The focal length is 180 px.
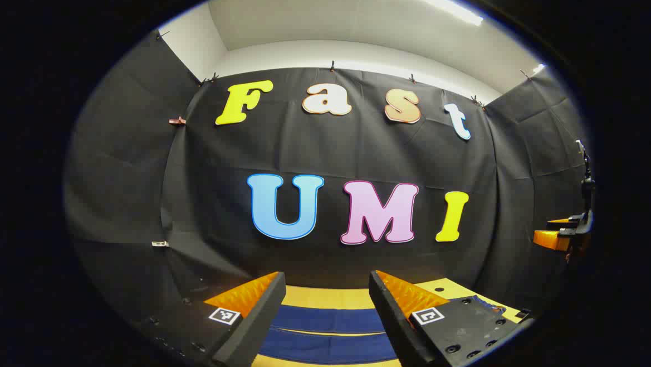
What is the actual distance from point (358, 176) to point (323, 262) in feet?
1.497

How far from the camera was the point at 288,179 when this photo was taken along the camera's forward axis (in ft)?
2.415

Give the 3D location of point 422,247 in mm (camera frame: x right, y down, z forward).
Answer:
(464, 342, 725)

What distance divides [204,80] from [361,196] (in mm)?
1319

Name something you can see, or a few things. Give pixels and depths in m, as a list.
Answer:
- yellow table [328,297]: 0.688 m

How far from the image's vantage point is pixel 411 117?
0.764 m

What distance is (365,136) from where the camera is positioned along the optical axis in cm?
75.3

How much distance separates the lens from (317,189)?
729mm

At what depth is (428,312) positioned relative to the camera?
0.054 meters

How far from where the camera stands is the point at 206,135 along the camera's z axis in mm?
758

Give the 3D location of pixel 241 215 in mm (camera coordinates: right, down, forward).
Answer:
(-371, 156, 728)

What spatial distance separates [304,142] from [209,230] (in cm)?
65.6

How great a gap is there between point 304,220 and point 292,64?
1004 mm

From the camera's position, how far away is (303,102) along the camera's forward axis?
2.524ft

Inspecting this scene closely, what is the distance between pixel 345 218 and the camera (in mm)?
724
